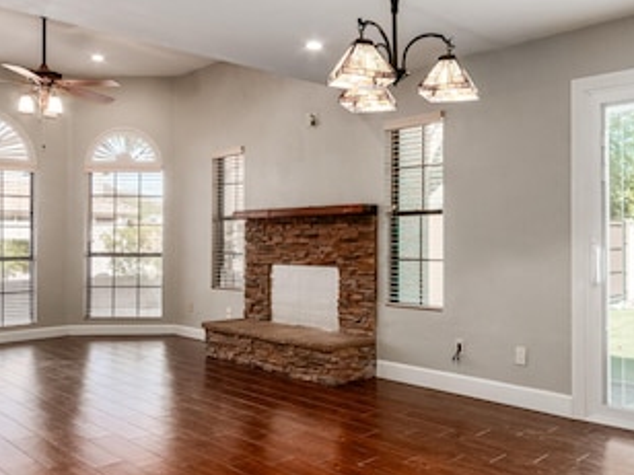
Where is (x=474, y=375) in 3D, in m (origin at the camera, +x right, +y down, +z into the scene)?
(1.27, 1.10, 4.83)

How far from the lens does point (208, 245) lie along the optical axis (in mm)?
7680

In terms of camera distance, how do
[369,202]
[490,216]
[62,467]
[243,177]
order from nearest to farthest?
[62,467]
[490,216]
[369,202]
[243,177]

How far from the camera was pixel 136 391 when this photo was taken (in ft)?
17.2

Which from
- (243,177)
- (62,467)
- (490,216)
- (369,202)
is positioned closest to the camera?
(62,467)

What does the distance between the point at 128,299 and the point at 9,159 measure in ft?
7.09

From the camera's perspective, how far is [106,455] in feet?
12.3

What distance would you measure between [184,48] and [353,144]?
178cm

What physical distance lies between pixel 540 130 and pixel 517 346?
1624 millimetres

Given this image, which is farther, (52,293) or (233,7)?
(52,293)

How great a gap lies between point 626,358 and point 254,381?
3.10 m

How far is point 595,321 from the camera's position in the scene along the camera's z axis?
13.3 ft

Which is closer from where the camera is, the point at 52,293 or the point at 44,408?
the point at 44,408

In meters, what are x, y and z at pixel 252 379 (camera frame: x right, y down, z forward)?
(-0.55, 1.26, 5.65)

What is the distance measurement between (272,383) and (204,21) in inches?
119

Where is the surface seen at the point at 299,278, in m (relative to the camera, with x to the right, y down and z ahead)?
(-0.15, 0.42, 6.38)

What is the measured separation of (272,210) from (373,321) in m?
1.70

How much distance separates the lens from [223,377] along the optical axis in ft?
18.8

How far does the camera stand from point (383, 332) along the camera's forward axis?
5581 mm

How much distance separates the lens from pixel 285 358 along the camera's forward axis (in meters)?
5.77

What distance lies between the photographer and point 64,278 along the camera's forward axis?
8.19 metres

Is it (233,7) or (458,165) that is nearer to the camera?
(233,7)

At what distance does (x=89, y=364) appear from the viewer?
20.9 ft
